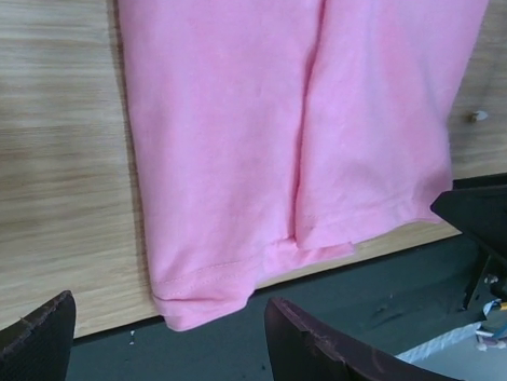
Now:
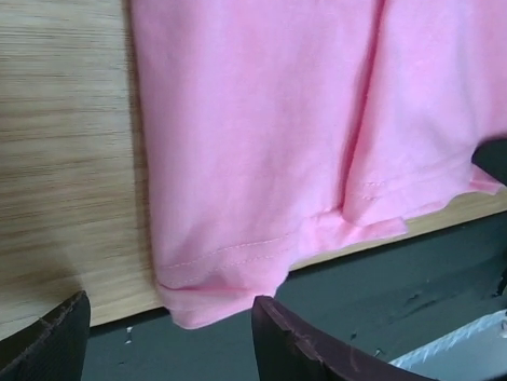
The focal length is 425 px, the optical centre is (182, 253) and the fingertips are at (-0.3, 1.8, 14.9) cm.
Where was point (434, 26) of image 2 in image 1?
[350, 100]
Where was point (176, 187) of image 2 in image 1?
[164, 224]
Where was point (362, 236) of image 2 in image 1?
[317, 258]
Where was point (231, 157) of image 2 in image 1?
[203, 202]
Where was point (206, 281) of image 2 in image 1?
[190, 293]
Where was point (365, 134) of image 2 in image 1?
[302, 180]
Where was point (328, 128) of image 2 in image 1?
[278, 177]
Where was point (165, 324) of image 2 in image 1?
[160, 329]
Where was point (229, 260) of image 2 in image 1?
[207, 277]
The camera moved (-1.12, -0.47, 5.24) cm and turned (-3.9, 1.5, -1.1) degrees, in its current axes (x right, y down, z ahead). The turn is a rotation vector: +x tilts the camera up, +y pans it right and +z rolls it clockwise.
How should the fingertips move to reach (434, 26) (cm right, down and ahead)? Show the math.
Match in image 1: (350, 100)
Lens distortion: small
Corrected for the turn = (350, 100) rotated by (3.9, -1.5, 1.1) degrees = (345, 71)
Shift in x = 345 - 434 = -89 px
Pixels from centre = 345 - 182 = 163 px
Depth = (focal length * move right - pixels from centre * move ahead) / shift = (425 * (-1.12) - 163 * 5.24) / (-89) = (-476 - 854.12) / (-89) = -1330.12 / (-89) = 14.9 cm
Right of the camera ~ 9.0 cm
Down from the camera ~ -8.1 cm
From the fingertips = (right, down, depth) - fingertips = (9.0, -8.1, 14.9) - (-0.3, 1.8, 14.9) = (9.3, -9.9, 0.0) cm
Between the fingers? no
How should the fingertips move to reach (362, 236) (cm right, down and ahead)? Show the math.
Match in image 1: (317, 258)
Lens distortion: small
Corrected for the turn = (317, 258) rotated by (3.9, -1.5, 1.1) degrees = (305, 232)
Shift in x = 305 - 362 = -57 px
Pixels from centre = 305 - 182 = 123 px
Depth = (focal length * move right - pixels from centre * move ahead) / shift = (425 * (-1.12) - 123 * 5.24) / (-57) = (-476 - 644.52) / (-57) = -1120.52 / (-57) = 19.7 cm
Right of the camera = (x - centre x) * depth / focal length = (362 - 182) * 19.7 / 425 = 8.3 cm
Down from the camera = (y - centre y) * depth / focal length = (236 - 253) * 19.7 / 425 = -0.8 cm
From the fingertips = (right, down, depth) - fingertips = (8.3, -0.8, 19.7) - (-0.3, 1.8, 14.9) = (8.6, -2.6, 4.8) cm
Between the fingers? no
